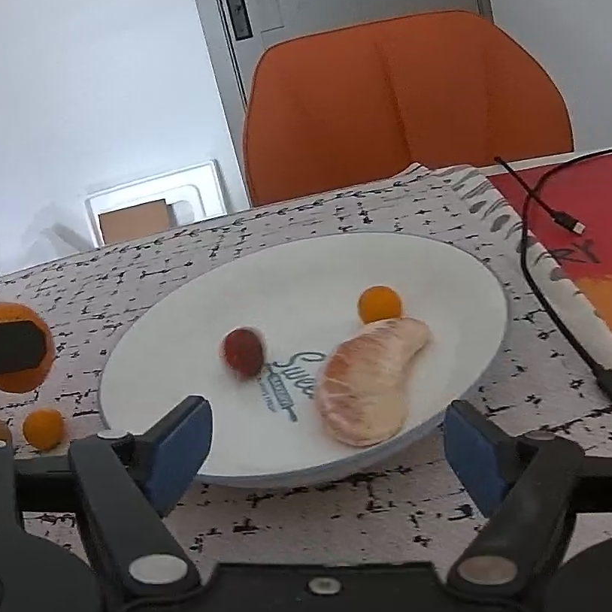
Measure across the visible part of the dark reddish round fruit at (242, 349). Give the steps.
True span: about 2.7 cm
Edges: (242, 328), (242, 377)
Span in the image = 377 - 328 = 49 px
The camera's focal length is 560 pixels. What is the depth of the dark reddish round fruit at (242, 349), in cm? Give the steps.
Distance from the camera = focal length * true span / span in the image = 560 * 2.7 / 49 = 30.9 cm
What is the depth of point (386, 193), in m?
0.525
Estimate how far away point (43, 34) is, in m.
1.542
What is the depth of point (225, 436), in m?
0.264
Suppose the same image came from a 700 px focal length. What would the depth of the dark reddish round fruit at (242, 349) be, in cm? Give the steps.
Distance from the camera = focal length * true span / span in the image = 700 * 2.7 / 49 = 38.6 cm
